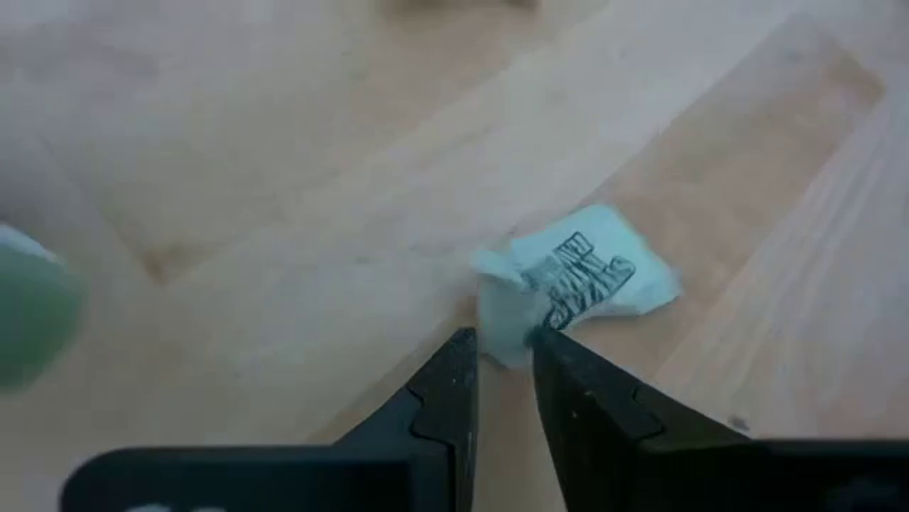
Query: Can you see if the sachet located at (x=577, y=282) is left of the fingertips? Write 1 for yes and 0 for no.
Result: 0
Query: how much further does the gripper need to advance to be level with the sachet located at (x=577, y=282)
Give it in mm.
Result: 10
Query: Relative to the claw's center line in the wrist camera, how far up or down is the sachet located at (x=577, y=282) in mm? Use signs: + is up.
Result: +11
